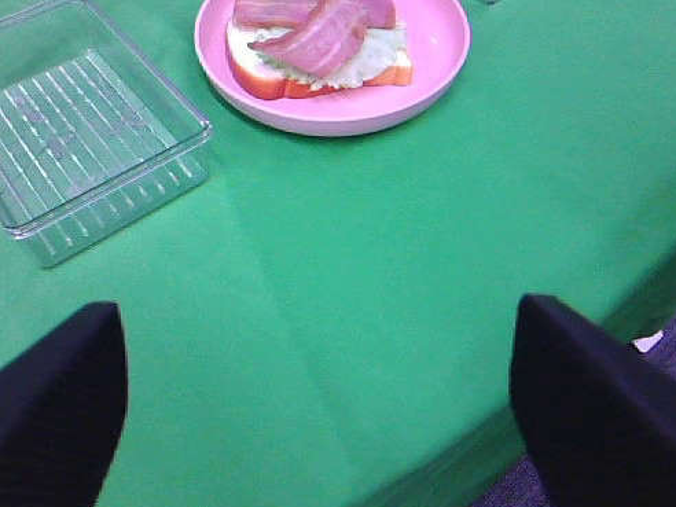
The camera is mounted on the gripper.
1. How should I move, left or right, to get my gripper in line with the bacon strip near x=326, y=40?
right
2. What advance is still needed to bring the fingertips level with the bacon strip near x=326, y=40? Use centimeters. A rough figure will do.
39
